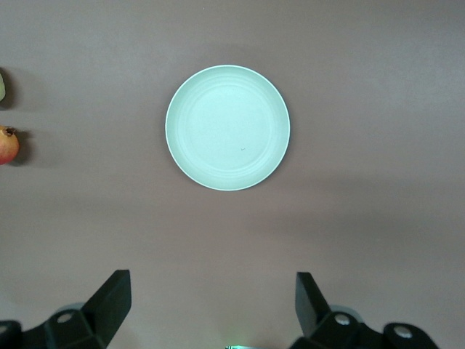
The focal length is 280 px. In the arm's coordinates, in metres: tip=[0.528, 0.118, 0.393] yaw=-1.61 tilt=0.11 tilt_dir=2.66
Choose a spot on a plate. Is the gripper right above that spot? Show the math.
Plate: pixel (228, 125)
Spot straight below the gripper: (236, 163)
Gap right in the picture ~ -0.014 m
Gap up in the picture ~ 0.072 m
Picture right, in the arm's axes = (cos(yaw), sin(yaw)) = (cos(-1.61), sin(-1.61)) = (-0.039, -0.999)
Picture up, in the arm's axes = (-sin(yaw), cos(yaw)) = (0.999, -0.039)
Move = gap right * picture right + gap up * picture up = -0.014 * (-0.039, -0.999) + 0.072 * (0.999, -0.039) = (0.072, 0.011) m
Target = tip + move = (0.528, 0.118) + (0.072, 0.011) = (0.600, 0.129) m
Distance to move = sqrt(0.072**2 + 0.011**2) = 0.073 m
Lined up (within 0.02 m)? 0.073 >= 0.02, so no
